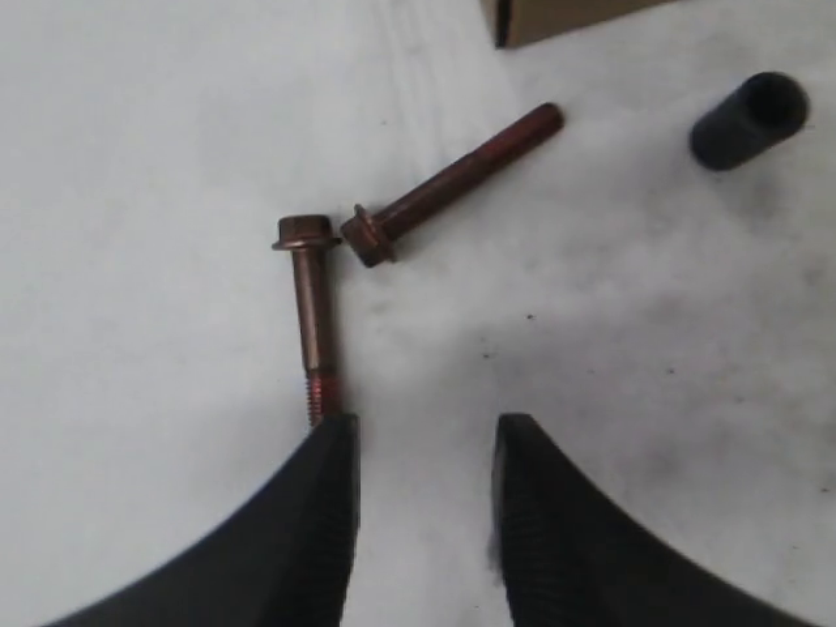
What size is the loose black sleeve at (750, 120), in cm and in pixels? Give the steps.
True size ≈ 3.4 cm
Endpoints: (696, 160), (799, 86)
Apparent size = √((799 - 696)² + (160 - 86)²) = 127 px
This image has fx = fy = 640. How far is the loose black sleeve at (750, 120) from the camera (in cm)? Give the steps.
Distance = focal length × true size / apparent size = 640 × 3.4 / 127 = 17.1 cm
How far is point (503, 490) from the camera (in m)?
0.11
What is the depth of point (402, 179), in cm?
19.8
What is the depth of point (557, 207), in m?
0.19
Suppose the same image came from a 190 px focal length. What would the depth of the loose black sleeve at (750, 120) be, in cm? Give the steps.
Distance = focal length × true size / apparent size = 190 × 3.4 / 127 = 5.1 cm
